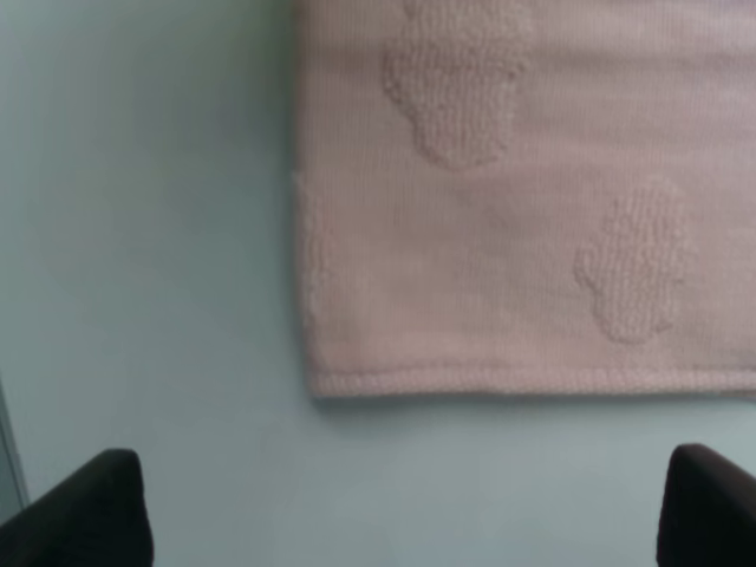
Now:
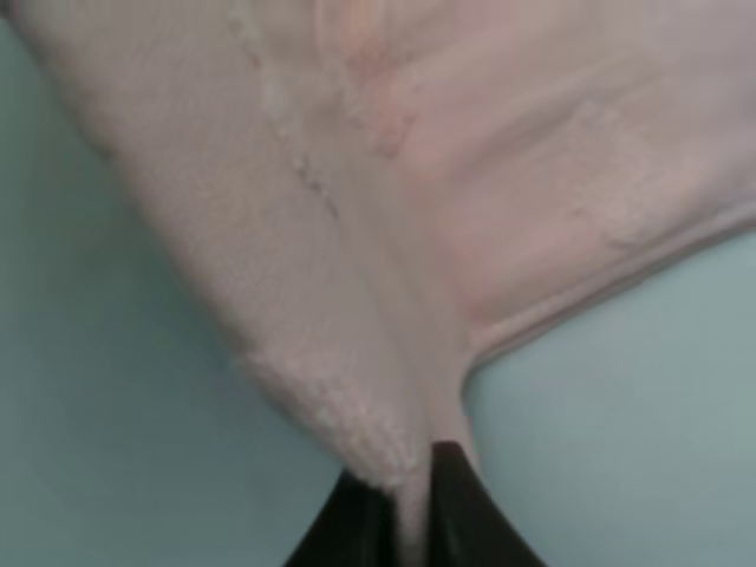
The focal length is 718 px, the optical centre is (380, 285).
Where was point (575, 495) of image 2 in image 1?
out of view
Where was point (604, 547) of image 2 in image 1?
out of view
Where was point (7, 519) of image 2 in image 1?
[282, 449]
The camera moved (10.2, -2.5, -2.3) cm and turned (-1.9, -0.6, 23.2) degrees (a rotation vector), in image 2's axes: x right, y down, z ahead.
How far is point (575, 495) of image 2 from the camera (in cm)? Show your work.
Match in image 1: out of view, so can't triangulate
Estimated depth ≈ 21.2 cm
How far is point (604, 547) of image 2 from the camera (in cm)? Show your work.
Match in image 1: out of view, so can't triangulate
Estimated depth ≈ 21.7 cm
